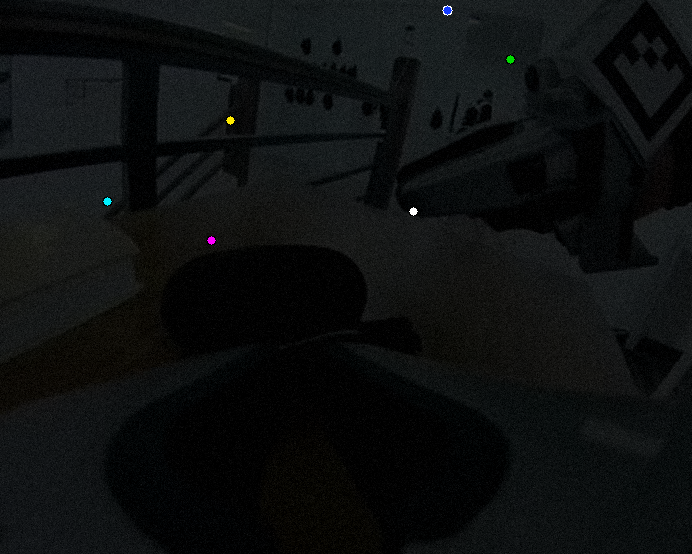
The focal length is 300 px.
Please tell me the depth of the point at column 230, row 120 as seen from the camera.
2.190 m
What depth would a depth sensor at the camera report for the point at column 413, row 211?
0.182 m
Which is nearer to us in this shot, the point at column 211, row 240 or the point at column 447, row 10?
The point at column 211, row 240
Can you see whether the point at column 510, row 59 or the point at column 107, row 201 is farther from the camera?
The point at column 510, row 59
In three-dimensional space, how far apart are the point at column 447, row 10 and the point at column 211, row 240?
3.951 m
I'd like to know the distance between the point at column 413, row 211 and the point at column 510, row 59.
4.718 m
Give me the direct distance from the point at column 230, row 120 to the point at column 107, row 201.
1.255 m
